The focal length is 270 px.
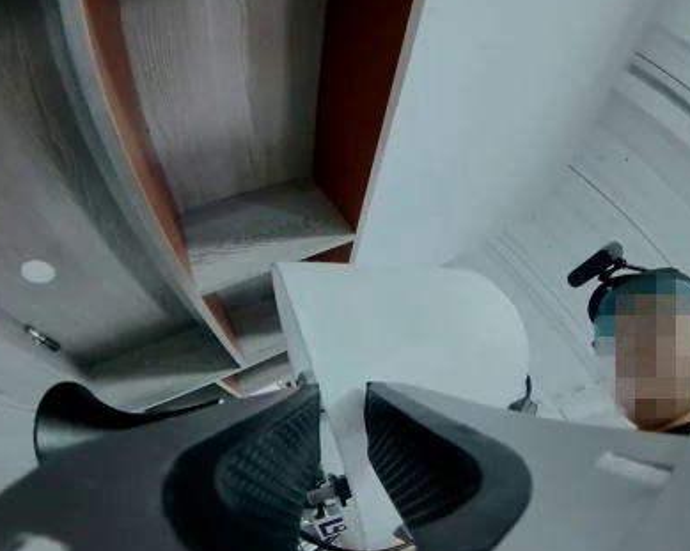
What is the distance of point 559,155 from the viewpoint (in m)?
0.925

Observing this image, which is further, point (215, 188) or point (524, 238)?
point (524, 238)

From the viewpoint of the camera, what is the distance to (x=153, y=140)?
0.233m

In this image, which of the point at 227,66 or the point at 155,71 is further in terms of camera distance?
the point at 227,66

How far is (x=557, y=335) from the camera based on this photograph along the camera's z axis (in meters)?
1.403

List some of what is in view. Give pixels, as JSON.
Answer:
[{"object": "thin white shade", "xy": [399, 323]}]

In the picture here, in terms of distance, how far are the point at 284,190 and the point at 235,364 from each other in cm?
35.7

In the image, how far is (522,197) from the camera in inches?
41.72

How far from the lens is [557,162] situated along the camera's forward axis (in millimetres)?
985

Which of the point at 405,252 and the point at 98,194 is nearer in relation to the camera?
the point at 98,194

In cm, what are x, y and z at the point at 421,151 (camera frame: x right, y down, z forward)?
(15.2, -24.6, 48.8)

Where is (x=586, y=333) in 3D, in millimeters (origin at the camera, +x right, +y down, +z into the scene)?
(1366, 353, 1213)

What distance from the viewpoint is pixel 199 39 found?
0.583 ft

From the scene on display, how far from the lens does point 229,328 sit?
0.477 m

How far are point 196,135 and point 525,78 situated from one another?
66.4 centimetres

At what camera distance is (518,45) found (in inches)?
13.86

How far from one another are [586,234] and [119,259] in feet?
6.417

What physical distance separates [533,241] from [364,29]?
73.03 inches
